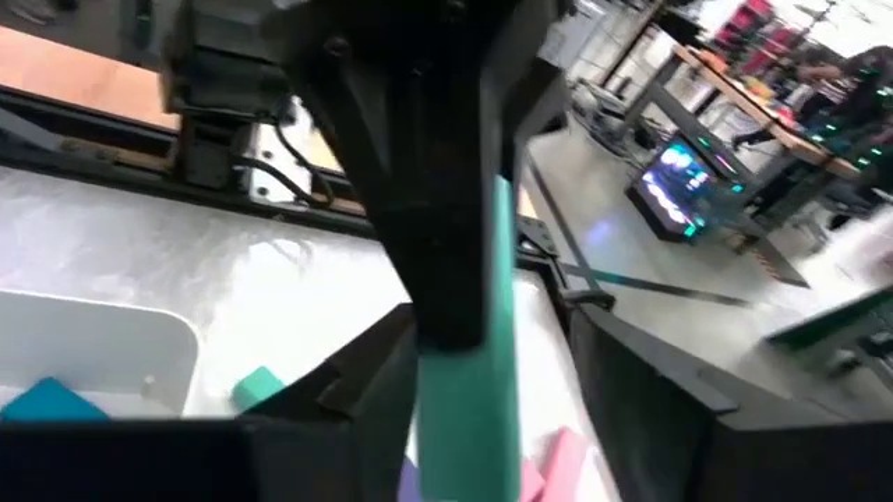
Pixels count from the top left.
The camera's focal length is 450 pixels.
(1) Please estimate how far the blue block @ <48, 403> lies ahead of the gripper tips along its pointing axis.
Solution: I'd say 9.0 cm.
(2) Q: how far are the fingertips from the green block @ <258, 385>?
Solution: Around 23.0 cm to the green block @ <258, 385>.
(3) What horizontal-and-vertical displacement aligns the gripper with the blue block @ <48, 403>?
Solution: 21.4 cm to the left and 9.8 cm down should do it.
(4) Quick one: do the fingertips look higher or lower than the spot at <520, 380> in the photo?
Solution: In the photo, the fingertips appear higher than the spot at <520, 380>.
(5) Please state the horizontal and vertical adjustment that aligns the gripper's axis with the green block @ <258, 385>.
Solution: The alignment correction needed for the green block @ <258, 385> in the end effector's frame is 13.1 cm to the left and 12.5 cm down.
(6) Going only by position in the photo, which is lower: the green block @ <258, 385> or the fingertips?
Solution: In the photo, the green block @ <258, 385> appears lower than the fingertips.
